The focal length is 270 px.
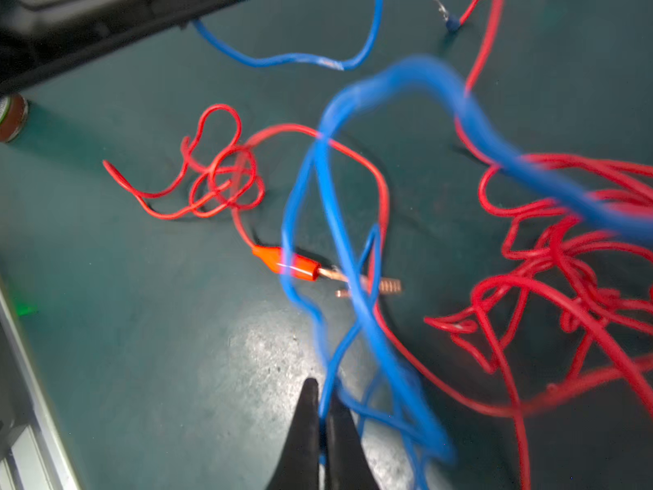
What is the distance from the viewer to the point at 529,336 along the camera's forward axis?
125 mm

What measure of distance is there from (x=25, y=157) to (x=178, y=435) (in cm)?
30.6

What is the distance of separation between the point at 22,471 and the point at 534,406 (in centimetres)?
32.5

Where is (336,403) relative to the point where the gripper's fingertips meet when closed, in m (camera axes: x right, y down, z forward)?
(0.005, -0.006, -0.016)

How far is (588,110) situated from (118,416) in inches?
12.39

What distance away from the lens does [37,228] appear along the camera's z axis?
24.2cm

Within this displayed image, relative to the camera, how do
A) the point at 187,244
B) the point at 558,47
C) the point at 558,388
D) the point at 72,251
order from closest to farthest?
the point at 558,388, the point at 558,47, the point at 187,244, the point at 72,251

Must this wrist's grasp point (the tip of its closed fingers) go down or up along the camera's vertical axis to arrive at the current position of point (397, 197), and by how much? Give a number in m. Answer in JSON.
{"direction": "up", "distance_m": 0.072}

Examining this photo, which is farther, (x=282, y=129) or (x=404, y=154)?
(x=282, y=129)

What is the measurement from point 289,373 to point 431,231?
105 mm

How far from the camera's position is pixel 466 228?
14.0 centimetres

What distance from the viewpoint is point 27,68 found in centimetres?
5.8

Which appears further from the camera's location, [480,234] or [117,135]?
[117,135]

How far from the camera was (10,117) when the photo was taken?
10.54 inches

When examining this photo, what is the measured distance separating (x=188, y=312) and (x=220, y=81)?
16.4 centimetres

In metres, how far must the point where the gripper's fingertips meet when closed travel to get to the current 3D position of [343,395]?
0.054

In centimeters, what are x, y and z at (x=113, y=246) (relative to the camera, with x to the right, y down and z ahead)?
(-16.6, 0.1, 21.1)

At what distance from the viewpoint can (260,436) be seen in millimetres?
152

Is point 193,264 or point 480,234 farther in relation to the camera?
point 193,264

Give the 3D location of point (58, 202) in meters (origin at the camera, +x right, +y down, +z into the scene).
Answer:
(-0.239, -0.036, 0.240)

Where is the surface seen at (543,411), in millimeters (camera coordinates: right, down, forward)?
(91, 66, 119)

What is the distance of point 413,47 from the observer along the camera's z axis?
0.547 feet

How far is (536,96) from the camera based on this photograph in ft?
0.462

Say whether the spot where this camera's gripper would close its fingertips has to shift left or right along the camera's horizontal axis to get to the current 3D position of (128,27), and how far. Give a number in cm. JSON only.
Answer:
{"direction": "left", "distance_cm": 4.8}

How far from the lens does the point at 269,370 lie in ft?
0.514

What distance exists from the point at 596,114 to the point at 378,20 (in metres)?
0.131

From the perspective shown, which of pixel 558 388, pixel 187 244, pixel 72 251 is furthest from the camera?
pixel 72 251
